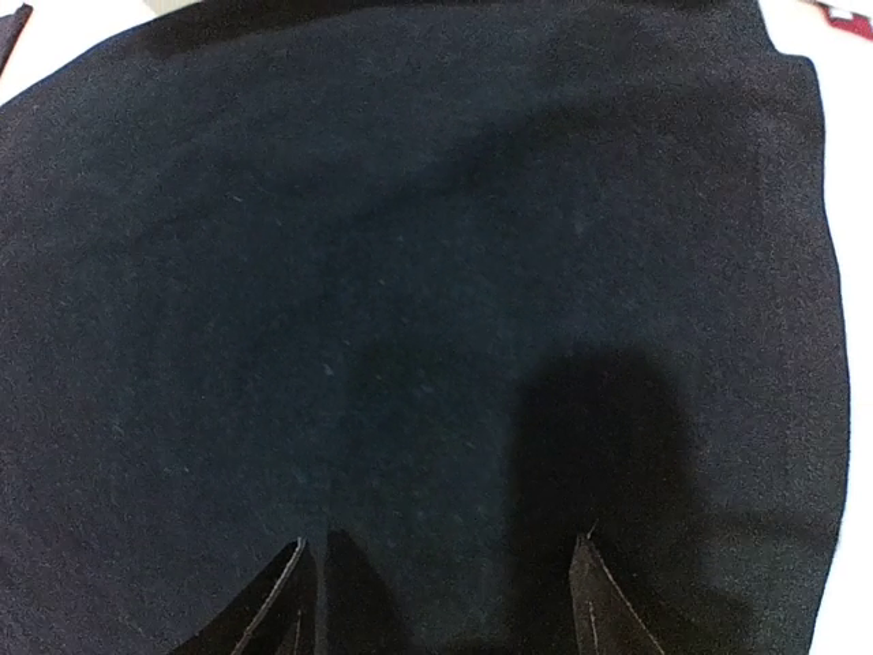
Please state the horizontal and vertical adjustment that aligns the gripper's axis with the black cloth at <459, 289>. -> 0.4 centimetres right / 5.0 centimetres up
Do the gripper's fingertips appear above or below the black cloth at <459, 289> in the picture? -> Below
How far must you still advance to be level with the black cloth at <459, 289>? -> 3.7 centimetres
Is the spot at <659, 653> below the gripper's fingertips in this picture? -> Yes
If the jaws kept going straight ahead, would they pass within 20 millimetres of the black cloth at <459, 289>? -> No
